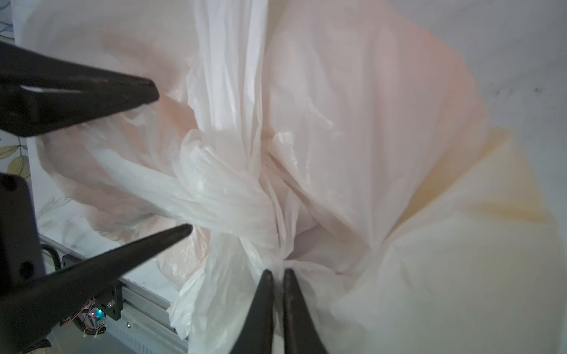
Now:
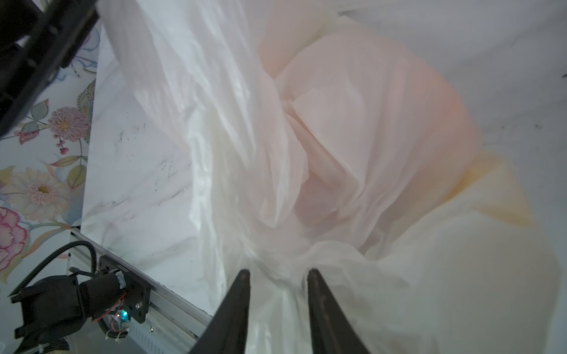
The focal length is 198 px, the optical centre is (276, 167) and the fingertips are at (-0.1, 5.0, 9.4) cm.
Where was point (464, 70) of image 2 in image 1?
[458, 19]
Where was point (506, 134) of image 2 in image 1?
[503, 100]
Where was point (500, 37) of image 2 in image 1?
out of view
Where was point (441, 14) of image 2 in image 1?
out of view
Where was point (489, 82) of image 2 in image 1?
[487, 35]
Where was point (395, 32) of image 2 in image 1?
out of view
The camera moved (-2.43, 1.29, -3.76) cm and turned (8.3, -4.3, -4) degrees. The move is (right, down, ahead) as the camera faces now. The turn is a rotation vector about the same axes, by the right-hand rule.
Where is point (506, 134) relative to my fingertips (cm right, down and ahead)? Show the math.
Same point in image 1: (503, 100)
Lens distortion: small
With the camera's turn undone = (503, 100) rotated by (-8.3, 4.3, 4) degrees = (535, 143)
Parallax in x = 535 - 506 = 29 px
Pixels from centre = 535 - 276 = 259 px
Depth = (focal length · move right - pixels from centre · move ahead) / parallax = (198 · (-2.43) - 259 · (-3.76)) / 29 = (-481.14 - (-973.84)) / 29 = 492.7 / 29 = 17.0 cm
Right of the camera ≈ 19.9 cm
Down from the camera ≈ -2.7 cm
Offset = (right, down, depth) - fingertips = (19.9, -2.7, 17.0) - (-0.1, 5.0, 9.4) = (20.0, -7.7, 7.6) cm
Would closing now pinch that exact spot? no
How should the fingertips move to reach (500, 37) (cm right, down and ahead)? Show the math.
Same point in image 1: out of view, so can't triangulate
Depth ≈ 16.8 cm
Right of the camera ≈ 19.2 cm
Down from the camera ≈ -10.3 cm
Offset = (right, down, depth) - fingertips = (19.2, -10.3, 16.8) - (-0.1, 5.0, 9.4) = (19.3, -15.3, 7.4) cm
Would closing now pinch that exact spot? no
